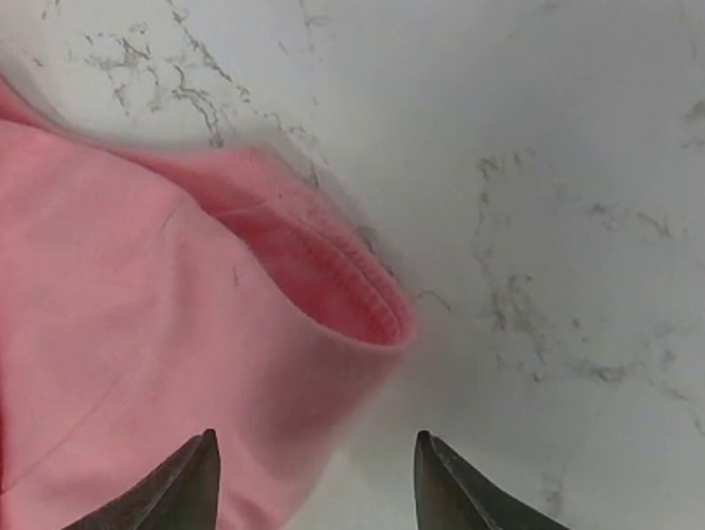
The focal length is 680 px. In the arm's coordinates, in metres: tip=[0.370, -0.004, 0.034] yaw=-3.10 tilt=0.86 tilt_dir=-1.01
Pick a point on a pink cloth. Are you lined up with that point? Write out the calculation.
Pink cloth: pixel (20, 307)
Spot straight below the gripper: (355, 436)
Gap right in the picture ≈ -0.105 m
Gap up in the picture ≈ 0.029 m
Picture right, in the arm's axes = (cos(yaw), sin(yaw)) = (cos(-3.10), sin(-3.10)) = (-0.999, -0.042)
Picture up, in the arm's axes = (-sin(yaw), cos(yaw)) = (0.042, -0.999)
Move = gap right × picture right + gap up × picture up = -0.105 × (-0.999, -0.042) + 0.029 × (0.042, -0.999) = (0.106, -0.025) m
New position = tip + move = (0.370, -0.004) + (0.106, -0.025) = (0.476, -0.029) m
Distance to move = √(0.106² + (-0.025)²) = 0.109 m
Lined up (within 0.02 m)? 0.109 ≥ 0.02, so no
